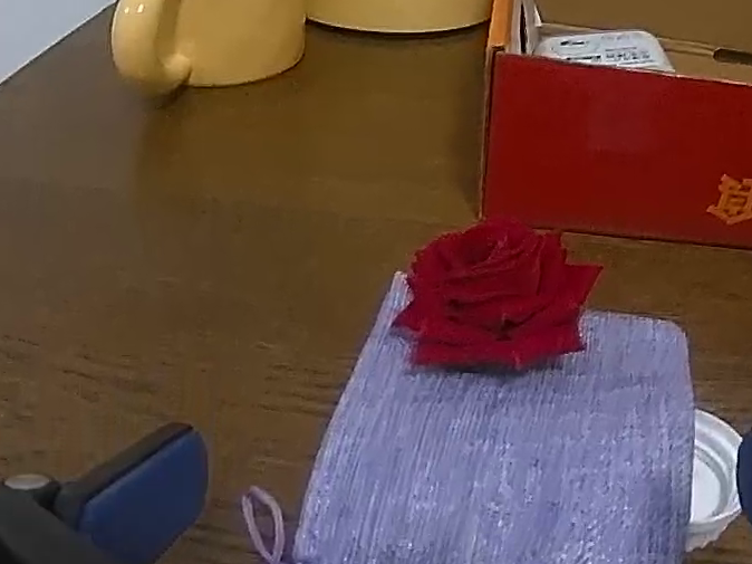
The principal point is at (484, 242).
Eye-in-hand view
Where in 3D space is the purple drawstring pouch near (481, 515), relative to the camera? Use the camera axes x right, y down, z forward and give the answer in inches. [0.1, 2.7, 7.5]
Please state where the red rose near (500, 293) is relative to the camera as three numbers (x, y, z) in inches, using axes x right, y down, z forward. [0.3, 0.7, 9.2]
